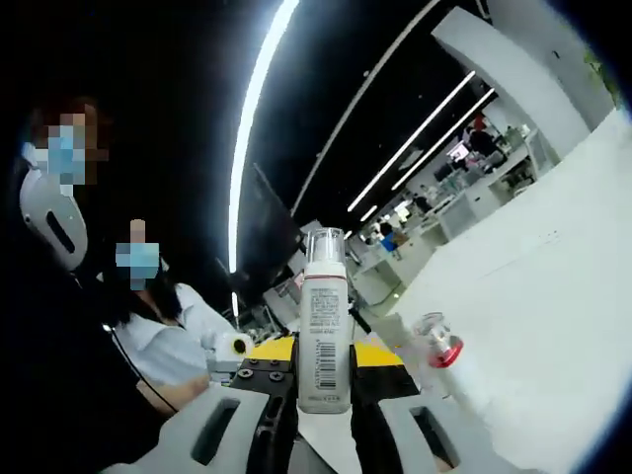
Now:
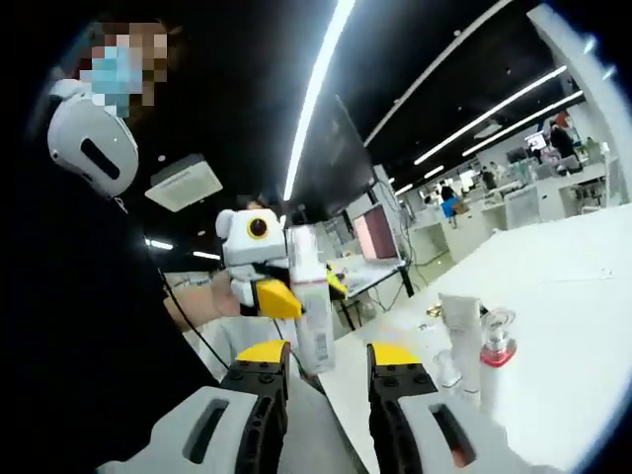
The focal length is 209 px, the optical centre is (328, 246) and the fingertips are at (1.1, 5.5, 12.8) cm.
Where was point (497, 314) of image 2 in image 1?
[427, 319]
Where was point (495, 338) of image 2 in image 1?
[431, 341]
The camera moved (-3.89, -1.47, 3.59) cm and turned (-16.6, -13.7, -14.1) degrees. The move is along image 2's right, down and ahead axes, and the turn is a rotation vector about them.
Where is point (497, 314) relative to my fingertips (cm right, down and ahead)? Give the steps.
Match in image 1: (427, 319)
Lens distortion: too large to triangulate
Estimated depth ≈ 15.8 cm
Right of the camera ≈ 17.7 cm
Down from the camera ≈ 7.2 cm
From the fingertips = (right, down, depth) − fingertips = (17.7, 7.2, 15.8) − (1.1, 5.5, 12.8) = (16.6, 1.7, 3.0) cm
Between the fingers? no
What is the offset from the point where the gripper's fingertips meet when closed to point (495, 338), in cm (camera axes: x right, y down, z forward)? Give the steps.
Match in image 1: (431, 341)
Lens distortion: too large to triangulate
Estimated depth ≈ 14.5 cm
Right of the camera ≈ 16.8 cm
Down from the camera ≈ 9.3 cm
From the fingertips = (right, down, depth) − fingertips = (16.8, 9.3, 14.5) − (1.1, 5.5, 12.8) = (15.7, 3.8, 1.7) cm
Between the fingers? no
